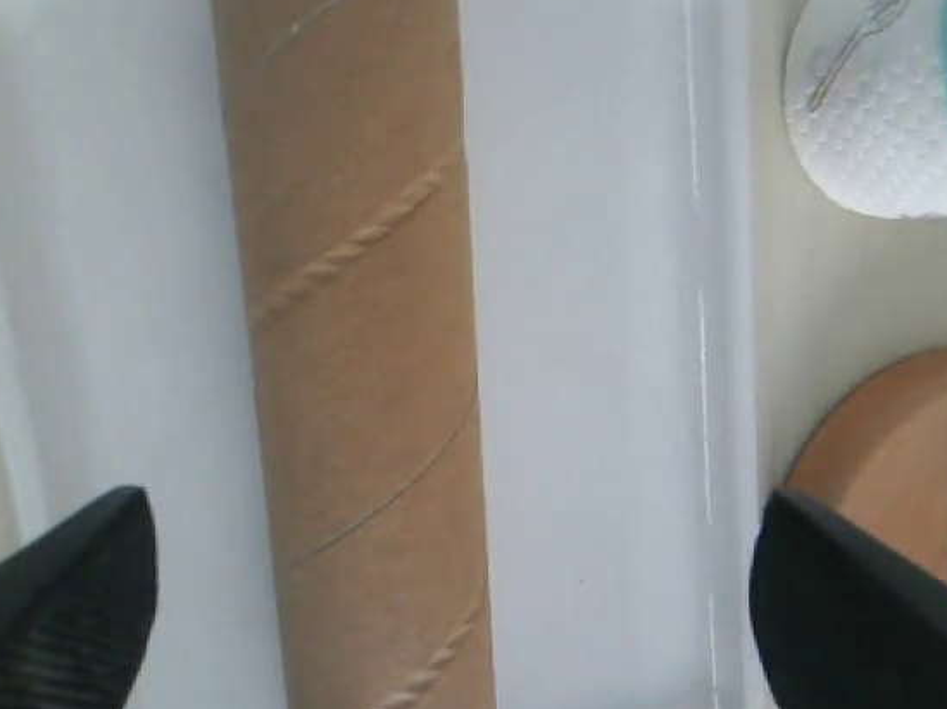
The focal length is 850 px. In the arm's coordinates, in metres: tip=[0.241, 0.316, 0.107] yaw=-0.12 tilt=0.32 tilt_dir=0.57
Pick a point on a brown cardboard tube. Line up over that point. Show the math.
Brown cardboard tube: pixel (357, 342)
Going straight down, the gripper lands at: (393, 441)
Offset right in the image ≈ -0.008 m
Offset up in the image ≈ 0.021 m
Image right, in the arm's axes = (cos(yaw), sin(yaw)) = (cos(-0.12), sin(-0.12)) = (0.993, -0.120)
Image up, in the arm's axes = (-sin(yaw), cos(yaw)) = (0.120, 0.993)
Move = offset right * image right + offset up * image up = -0.008 * (0.993, -0.120) + 0.021 * (0.120, 0.993) = (-0.005, 0.022) m
New position = tip + move = (0.241, 0.316) + (-0.005, 0.022) = (0.236, 0.338) m
Distance to move = sqrt((-0.005)^2 + 0.022^2) = 0.023 m
Lined up before the move (within 0.02 m)? 0.023 >= 0.02, so no
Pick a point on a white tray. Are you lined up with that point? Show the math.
White tray: pixel (608, 290)
Going straight down, the gripper lands at: (393, 441)
Offset right in the image ≈ 0.073 m
Offset up in the image ≈ 0.024 m
Image right, in the arm's axes = (cos(yaw), sin(yaw)) = (cos(-0.12), sin(-0.12)) = (0.993, -0.120)
Image up, in the arm's axes = (-sin(yaw), cos(yaw)) = (0.120, 0.993)
Move = offset right * image right + offset up * image up = 0.073 * (0.993, -0.120) + 0.024 * (0.120, 0.993) = (0.075, 0.015) m
New position = tip + move = (0.241, 0.316) + (0.075, 0.015) = (0.316, 0.331) m
Distance to move = sqrt(0.075^2 + 0.015^2) = 0.076 m
Lined up (within 0.02 m)? 0.076 >= 0.02, so no
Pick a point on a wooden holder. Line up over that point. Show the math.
Wooden holder: pixel (918, 464)
Going straight down, the gripper lands at: (393, 441)
Offset right in the image ≈ 0.164 m
Offset up in the image ≈ -0.026 m
Image right, in the arm's axes = (cos(yaw), sin(yaw)) = (cos(-0.12), sin(-0.12)) = (0.993, -0.120)
Image up, in the arm's axes = (-sin(yaw), cos(yaw)) = (0.120, 0.993)
Move = offset right * image right + offset up * image up = 0.164 * (0.993, -0.120) + (-0.026) * (0.120, 0.993) = (0.160, -0.045) m
New position = tip + move = (0.241, 0.316) + (0.160, -0.045) = (0.401, 0.271) m
Distance to move = sqrt(0.160^2 + (-0.045)^2) = 0.166 m
Lined up before the move (within 0.02 m)? 0.166 >= 0.02, so no
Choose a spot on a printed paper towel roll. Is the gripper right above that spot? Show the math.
Printed paper towel roll: pixel (909, 85)
Going straight down, the gripper lands at: (393, 441)
Offset right in the image ≈ 0.121 m
Offset up in the image ≈ 0.077 m
Image right, in the arm's axes = (cos(yaw), sin(yaw)) = (cos(-0.12), sin(-0.12)) = (0.993, -0.120)
Image up, in the arm's axes = (-sin(yaw), cos(yaw)) = (0.120, 0.993)
Move = offset right * image right + offset up * image up = 0.121 * (0.993, -0.120) + 0.077 * (0.120, 0.993) = (0.129, 0.062) m
New position = tip + move = (0.241, 0.316) + (0.129, 0.062) = (0.370, 0.378) m
Distance to move = sqrt(0.129^2 + 0.062^2) = 0.143 m
Lined up (within 0.02 m)? 0.143 >= 0.02, so no
